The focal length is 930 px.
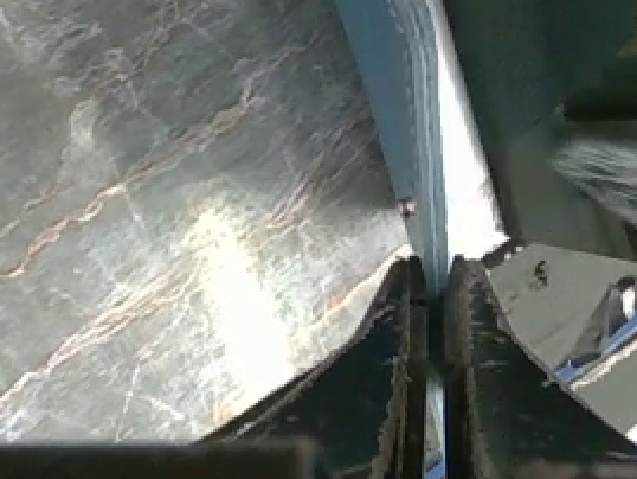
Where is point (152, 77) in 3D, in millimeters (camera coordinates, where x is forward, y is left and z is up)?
(169, 29, 29)

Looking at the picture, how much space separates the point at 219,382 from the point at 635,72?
11.5 centimetres

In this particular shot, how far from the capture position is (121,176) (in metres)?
0.176

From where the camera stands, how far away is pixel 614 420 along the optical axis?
320 millimetres

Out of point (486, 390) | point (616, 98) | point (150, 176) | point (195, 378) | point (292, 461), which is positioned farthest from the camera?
point (195, 378)

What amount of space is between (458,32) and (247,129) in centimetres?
4.6

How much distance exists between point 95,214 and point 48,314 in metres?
0.021

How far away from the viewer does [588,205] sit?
18.4 cm

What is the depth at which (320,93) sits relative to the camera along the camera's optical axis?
0.626 feet

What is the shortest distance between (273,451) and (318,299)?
0.184 m

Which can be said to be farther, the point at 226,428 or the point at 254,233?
the point at 226,428

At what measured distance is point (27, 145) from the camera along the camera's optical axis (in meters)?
0.163

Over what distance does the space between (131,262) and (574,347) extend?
0.159m

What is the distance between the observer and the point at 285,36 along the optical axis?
0.179 metres

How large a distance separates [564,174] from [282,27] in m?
0.062

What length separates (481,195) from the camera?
8.55 inches

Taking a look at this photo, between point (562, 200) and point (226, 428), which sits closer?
point (562, 200)

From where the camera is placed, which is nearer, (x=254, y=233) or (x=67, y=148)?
(x=67, y=148)

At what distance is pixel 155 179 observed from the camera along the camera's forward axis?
0.589 ft

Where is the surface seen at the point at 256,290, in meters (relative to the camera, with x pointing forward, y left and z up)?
(0.207, 0.013, -0.011)

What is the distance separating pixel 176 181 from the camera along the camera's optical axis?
0.598 feet

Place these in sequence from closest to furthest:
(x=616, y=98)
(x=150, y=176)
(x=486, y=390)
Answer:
(x=486, y=390)
(x=616, y=98)
(x=150, y=176)

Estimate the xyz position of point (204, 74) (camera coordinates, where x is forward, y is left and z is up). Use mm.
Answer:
(174, 21, 31)
